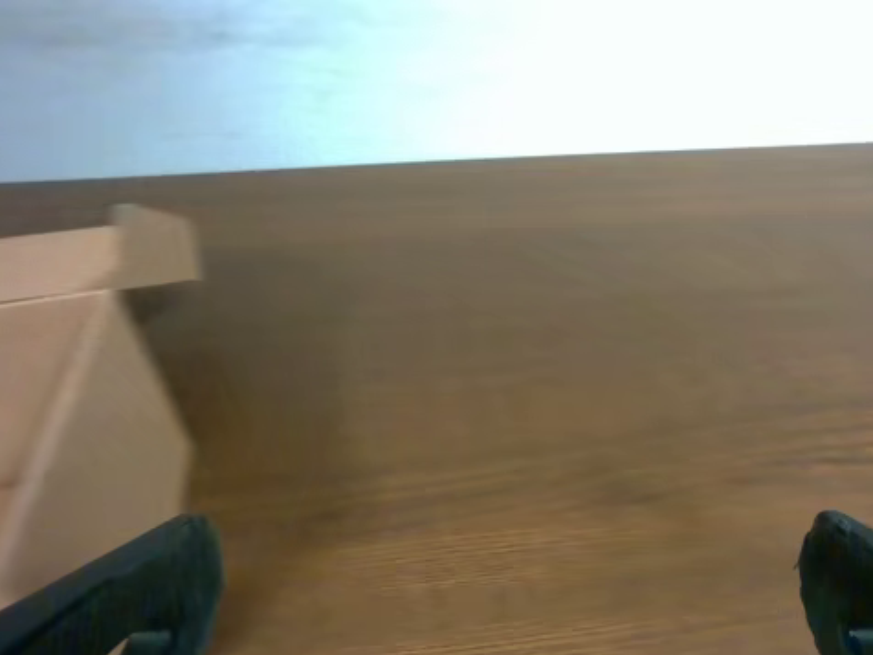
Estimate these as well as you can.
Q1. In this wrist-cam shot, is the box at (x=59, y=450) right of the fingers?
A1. No.

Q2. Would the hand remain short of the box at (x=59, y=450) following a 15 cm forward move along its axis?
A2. No.

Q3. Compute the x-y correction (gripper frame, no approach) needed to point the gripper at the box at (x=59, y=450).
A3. 14.5 cm to the left and 4.4 cm down.

